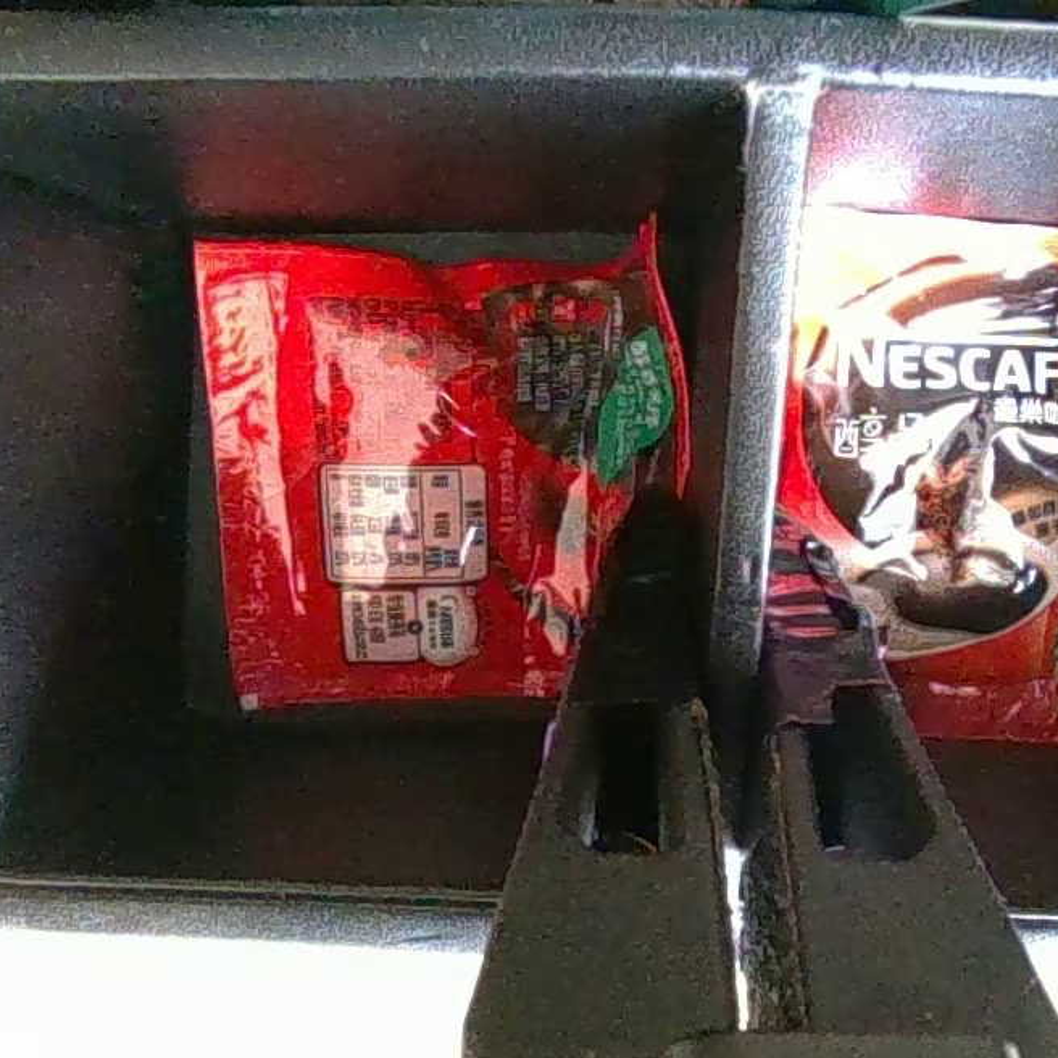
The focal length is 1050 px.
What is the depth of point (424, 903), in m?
0.13
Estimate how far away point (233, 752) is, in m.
0.16
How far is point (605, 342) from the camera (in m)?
0.16
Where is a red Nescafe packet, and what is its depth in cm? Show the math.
Position in the image: (445, 400)
Edges: (437, 266), (456, 698)
Size in pixels = √((456 − 437)² + (698 − 266)²) = 432 px
Real size ≈ 6.9 cm
Distance from the camera = focal length × real size ÷ size in pixels = 1050 × 6.9 ÷ 432 = 16.8 cm
